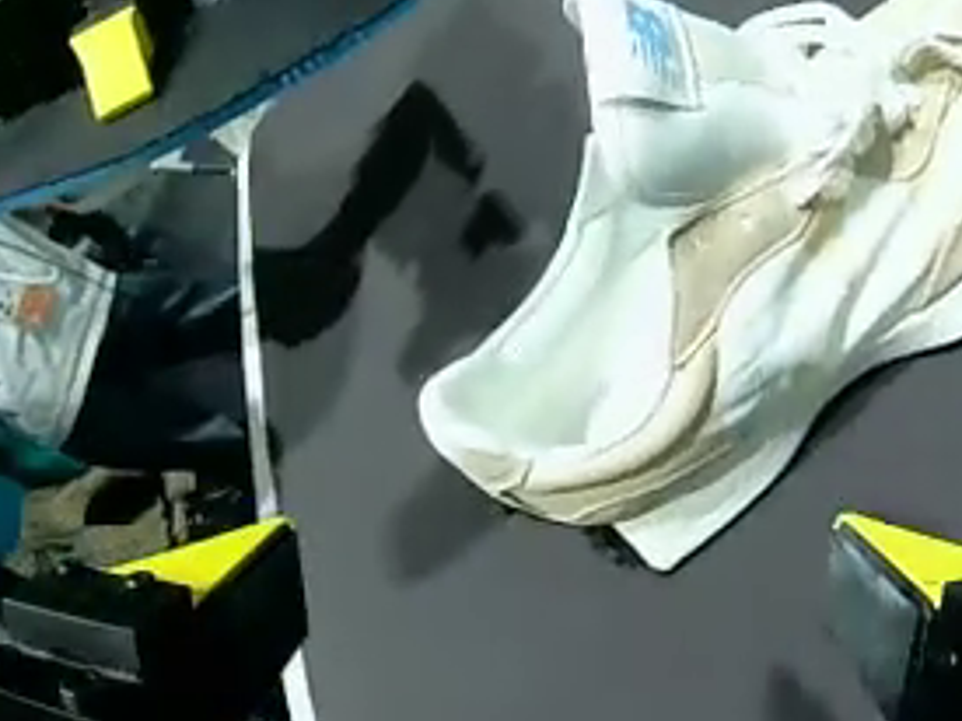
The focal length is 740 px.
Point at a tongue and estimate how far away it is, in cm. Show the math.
Pixel: (683, 110)
Endpoints: (661, 1), (705, 202)
Size in pixels = √((705 - 661)² + (202 - 1)²) = 206 px
True size ≈ 5.8 cm
Depth = focal length · true size / size in pixels = 740 · 5.8 / 206 = 20.8 cm
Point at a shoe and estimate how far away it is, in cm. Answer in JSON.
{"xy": [816, 187], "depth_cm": 20.9}
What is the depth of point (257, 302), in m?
0.711
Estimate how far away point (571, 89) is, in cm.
48.4
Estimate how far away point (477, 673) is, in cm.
33.3
